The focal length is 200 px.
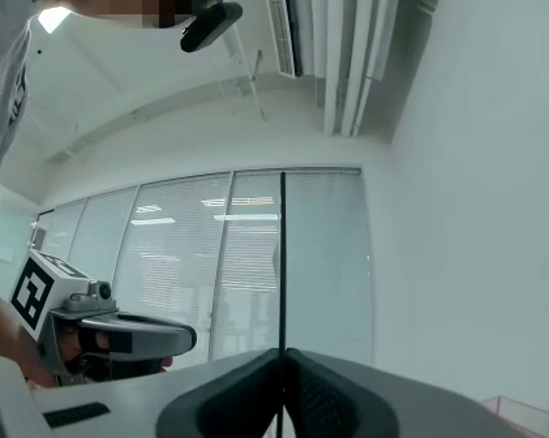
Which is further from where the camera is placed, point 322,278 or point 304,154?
point 304,154

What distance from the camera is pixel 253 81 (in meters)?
1.618

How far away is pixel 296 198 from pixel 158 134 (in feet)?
6.137

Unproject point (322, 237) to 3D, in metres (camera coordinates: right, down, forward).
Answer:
(0.336, 0.126, 1.343)

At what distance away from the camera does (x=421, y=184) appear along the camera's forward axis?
3.462ft

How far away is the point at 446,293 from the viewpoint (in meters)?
0.702

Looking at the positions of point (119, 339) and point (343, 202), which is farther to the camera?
point (343, 202)

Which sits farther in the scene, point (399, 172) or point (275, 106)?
point (275, 106)

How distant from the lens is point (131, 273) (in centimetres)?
142.1

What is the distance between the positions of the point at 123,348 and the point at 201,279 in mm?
1279

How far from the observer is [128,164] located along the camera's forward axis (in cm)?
200.5

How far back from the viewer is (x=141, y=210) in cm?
167.9

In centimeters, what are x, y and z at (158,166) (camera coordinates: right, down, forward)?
(-118.0, -57.2, 188.2)

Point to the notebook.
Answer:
(282,305)

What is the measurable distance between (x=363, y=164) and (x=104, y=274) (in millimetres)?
2472

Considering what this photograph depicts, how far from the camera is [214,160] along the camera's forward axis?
176.8 centimetres

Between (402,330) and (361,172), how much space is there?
1201 millimetres

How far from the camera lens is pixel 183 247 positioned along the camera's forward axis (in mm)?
1445
